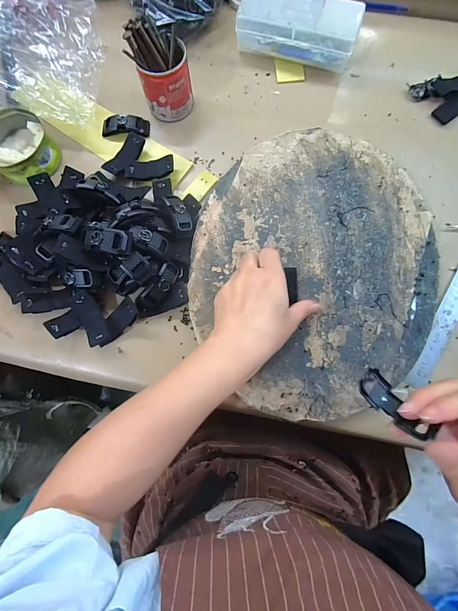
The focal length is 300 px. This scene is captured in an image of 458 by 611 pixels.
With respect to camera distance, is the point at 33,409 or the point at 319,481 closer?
the point at 319,481

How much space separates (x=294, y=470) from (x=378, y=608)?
16.3 cm

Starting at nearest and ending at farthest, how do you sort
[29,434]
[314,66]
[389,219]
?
[389,219], [314,66], [29,434]

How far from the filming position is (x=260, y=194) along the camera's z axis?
0.380 metres

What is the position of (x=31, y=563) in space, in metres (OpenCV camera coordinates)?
(-0.124, 0.163, 0.187)

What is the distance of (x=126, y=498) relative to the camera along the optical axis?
25.6 centimetres

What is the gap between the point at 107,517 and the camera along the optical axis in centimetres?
25.1

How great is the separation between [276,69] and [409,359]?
0.448 m

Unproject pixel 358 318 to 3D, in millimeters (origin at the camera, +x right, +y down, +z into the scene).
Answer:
(149, 15, 340)

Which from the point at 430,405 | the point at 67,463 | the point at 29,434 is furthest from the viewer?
the point at 29,434

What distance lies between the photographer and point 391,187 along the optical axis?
37.8cm

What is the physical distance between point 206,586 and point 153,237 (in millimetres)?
301

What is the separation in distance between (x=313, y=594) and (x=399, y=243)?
348 millimetres

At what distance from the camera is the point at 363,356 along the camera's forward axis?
1.081ft

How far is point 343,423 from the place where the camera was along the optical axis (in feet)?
1.030

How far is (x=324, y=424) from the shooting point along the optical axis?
0.315 metres

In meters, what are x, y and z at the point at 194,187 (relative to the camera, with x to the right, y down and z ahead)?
(-0.047, -0.159, 0.398)

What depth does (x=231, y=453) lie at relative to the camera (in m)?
0.373

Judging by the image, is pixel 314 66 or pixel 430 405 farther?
pixel 314 66

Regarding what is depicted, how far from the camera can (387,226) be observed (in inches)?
14.41

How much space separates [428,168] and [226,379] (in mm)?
400

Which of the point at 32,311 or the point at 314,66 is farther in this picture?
the point at 314,66

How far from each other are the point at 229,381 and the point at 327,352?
137 mm
